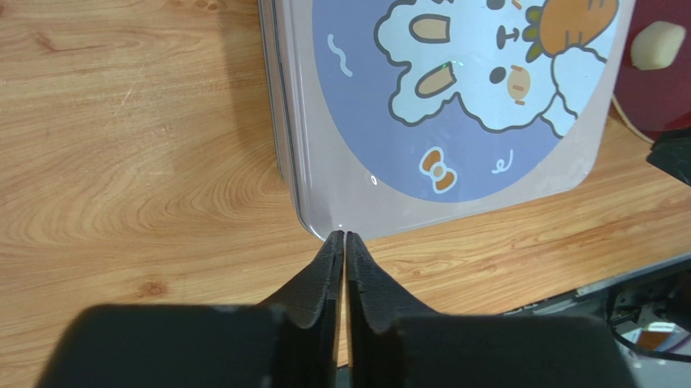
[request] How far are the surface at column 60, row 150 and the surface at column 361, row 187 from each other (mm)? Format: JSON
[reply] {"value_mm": 153}
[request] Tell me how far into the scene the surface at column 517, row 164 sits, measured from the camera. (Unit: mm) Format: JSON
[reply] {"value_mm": 193}
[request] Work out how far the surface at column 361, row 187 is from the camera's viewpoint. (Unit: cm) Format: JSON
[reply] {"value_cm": 16.8}
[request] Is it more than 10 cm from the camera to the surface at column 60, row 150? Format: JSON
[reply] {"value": true}
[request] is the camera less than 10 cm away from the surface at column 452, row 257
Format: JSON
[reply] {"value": false}
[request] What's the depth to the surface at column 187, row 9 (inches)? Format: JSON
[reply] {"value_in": 6.9}
